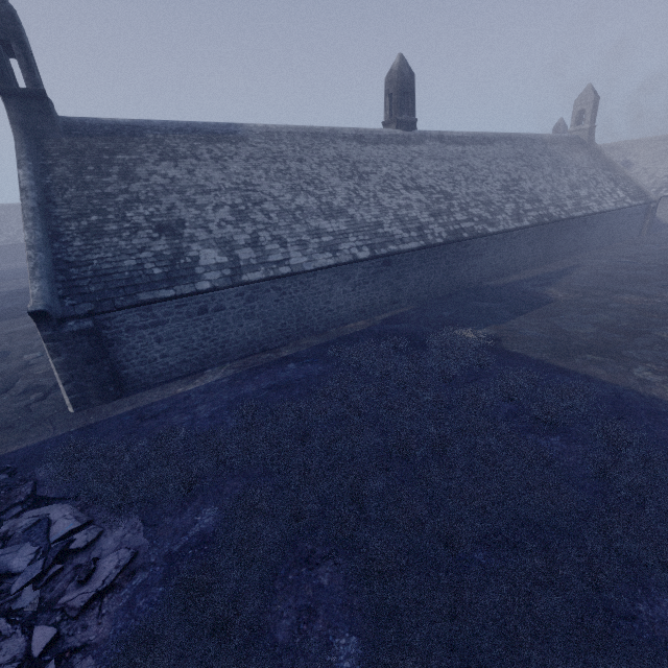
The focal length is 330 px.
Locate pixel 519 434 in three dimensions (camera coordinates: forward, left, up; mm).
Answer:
(7184, -3985, -2166)

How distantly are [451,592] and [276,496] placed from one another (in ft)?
10.6

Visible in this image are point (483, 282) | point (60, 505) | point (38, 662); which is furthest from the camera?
point (483, 282)

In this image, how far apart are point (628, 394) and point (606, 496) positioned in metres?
4.13

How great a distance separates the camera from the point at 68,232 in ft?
35.2

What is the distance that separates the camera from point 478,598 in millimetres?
4418

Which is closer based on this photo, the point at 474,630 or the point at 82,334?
the point at 474,630

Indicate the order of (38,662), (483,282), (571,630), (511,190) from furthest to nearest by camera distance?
(511,190) → (483,282) → (38,662) → (571,630)

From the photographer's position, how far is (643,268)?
784 inches

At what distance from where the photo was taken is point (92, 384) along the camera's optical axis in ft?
33.1

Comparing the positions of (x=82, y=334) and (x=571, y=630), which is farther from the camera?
(x=82, y=334)

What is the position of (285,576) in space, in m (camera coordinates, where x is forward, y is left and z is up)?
(5.16, 0.75, -3.75)

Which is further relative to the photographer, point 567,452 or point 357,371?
point 357,371

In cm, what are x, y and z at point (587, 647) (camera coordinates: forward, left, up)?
(375, -284, -352)

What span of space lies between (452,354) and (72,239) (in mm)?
12750

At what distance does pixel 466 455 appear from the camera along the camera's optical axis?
21.9 feet

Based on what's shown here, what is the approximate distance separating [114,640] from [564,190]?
105ft

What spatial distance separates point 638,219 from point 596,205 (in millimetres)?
8072

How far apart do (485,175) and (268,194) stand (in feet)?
51.4

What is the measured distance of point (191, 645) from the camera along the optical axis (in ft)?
13.4

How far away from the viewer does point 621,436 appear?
22.7 feet

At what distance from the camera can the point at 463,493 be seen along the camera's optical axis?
5.93 m

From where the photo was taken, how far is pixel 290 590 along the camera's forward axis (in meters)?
4.98
